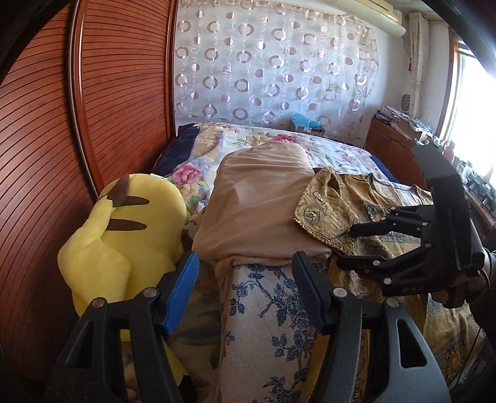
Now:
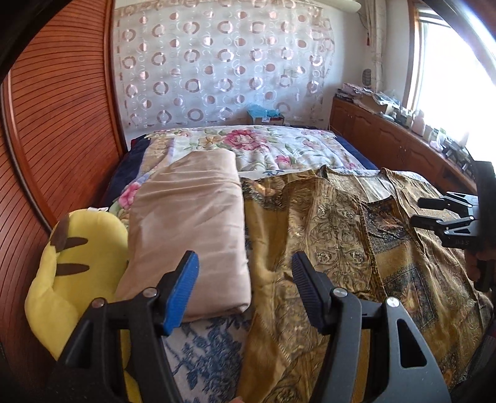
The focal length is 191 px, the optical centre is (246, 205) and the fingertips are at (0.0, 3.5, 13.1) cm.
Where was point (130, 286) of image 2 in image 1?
[223, 234]
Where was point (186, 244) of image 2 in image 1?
[277, 207]
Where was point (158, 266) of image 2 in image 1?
[256, 220]
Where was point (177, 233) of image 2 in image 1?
[270, 198]
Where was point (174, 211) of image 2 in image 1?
[266, 182]
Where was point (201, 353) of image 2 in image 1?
[290, 293]
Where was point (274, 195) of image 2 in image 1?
[335, 188]
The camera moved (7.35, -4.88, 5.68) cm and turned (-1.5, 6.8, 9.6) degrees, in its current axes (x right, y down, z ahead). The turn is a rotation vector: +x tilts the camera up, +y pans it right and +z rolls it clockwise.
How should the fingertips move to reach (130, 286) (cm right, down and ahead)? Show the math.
Same point in image 1: (223, 234)
Lens distortion: too large to triangulate
Estimated depth ≈ 15.5 cm
Right of the camera ≈ -11.8 cm
Down from the camera ≈ 8.2 cm
From the fingertips = (right, down, depth) − fingertips = (-11.8, 8.2, 15.5) − (0.0, 3.5, 13.1) = (-11.8, 4.7, 2.4) cm
Between the fingers? no
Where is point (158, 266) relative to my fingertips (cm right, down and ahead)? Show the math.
Same point in image 1: (256, 220)
Lens distortion: too large to triangulate
Estimated depth ≈ 16.1 cm
Right of the camera ≈ -8.4 cm
Down from the camera ≈ 5.8 cm
From the fingertips = (right, down, depth) − fingertips = (-8.4, 5.8, 16.1) − (0.0, 3.5, 13.1) = (-8.4, 2.3, 3.0) cm
Between the fingers? no
